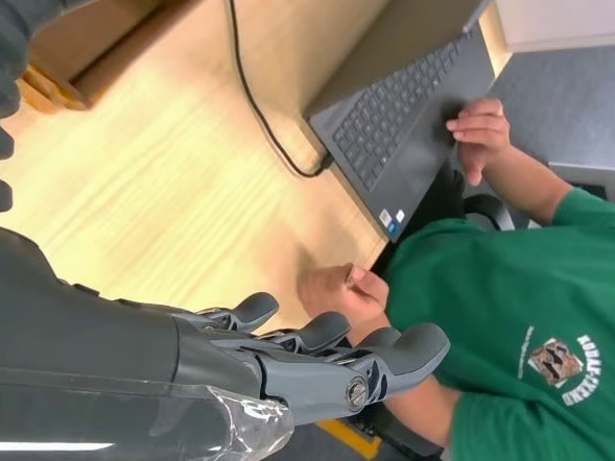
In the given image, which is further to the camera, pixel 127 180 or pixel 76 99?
pixel 127 180

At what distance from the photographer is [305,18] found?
1.624ft

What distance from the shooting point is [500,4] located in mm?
762

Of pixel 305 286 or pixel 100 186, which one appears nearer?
pixel 100 186

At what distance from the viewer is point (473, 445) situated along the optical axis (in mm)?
627

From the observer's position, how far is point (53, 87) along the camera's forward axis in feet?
0.83

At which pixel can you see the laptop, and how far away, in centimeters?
(401, 112), 62.6 centimeters

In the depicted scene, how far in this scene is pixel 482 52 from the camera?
2.467 feet

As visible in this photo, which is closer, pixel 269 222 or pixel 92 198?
pixel 92 198

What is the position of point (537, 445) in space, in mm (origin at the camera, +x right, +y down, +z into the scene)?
(310, 291, 598)

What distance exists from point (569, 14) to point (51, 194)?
30.73 inches

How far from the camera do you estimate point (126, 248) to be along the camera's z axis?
40.7 centimetres

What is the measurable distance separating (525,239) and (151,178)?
2.135 ft

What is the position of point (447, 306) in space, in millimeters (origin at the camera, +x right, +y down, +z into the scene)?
(244, 132, 780)

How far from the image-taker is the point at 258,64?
1.527ft

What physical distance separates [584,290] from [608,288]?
0.04 m

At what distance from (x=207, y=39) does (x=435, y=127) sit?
398 millimetres

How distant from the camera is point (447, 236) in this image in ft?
2.87
